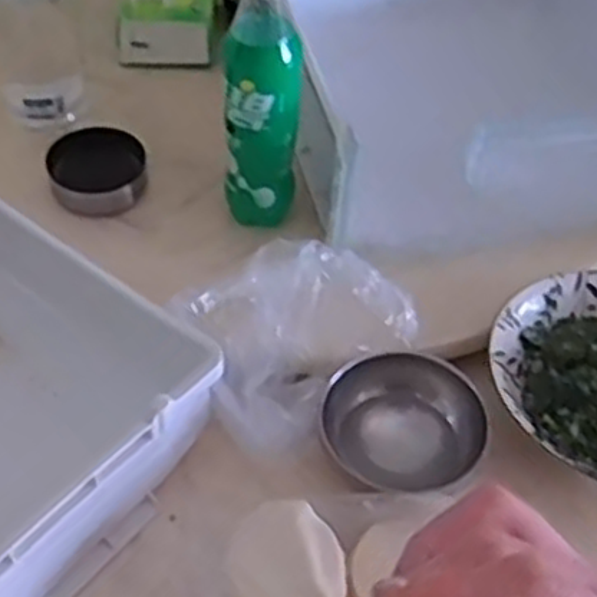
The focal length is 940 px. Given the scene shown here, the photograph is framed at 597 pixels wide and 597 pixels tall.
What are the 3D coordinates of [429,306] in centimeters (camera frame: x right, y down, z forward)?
(11.2, 0.7, 79.3)

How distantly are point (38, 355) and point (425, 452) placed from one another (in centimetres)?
31.0

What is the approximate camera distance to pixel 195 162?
911 mm

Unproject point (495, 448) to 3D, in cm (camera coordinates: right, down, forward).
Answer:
(14.9, 11.3, 69.9)

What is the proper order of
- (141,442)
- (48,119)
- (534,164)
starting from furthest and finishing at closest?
(48,119), (534,164), (141,442)

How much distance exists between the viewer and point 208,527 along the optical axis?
679 mm

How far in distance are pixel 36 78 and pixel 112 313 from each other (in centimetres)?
26.7

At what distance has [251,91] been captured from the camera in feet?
2.318

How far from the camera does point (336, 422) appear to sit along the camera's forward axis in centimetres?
67.8

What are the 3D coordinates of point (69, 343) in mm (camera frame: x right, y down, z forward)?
(-180, 36, 741)

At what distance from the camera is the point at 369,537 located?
0.638 meters

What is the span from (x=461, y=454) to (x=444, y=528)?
40.8cm

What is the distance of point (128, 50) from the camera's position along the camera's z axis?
3.053 ft

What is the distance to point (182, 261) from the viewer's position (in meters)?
0.777

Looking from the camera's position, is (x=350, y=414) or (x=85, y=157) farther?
(x=85, y=157)

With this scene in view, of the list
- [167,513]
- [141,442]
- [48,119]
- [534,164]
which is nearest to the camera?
[141,442]

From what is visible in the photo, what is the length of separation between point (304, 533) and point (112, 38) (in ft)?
1.823

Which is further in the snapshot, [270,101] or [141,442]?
[270,101]

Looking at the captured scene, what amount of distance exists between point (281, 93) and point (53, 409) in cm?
30.0

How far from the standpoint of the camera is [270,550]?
60.5cm

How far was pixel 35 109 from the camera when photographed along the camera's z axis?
34.43 inches

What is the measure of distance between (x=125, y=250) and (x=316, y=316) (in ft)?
0.583

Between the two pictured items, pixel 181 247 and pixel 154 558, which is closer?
pixel 154 558
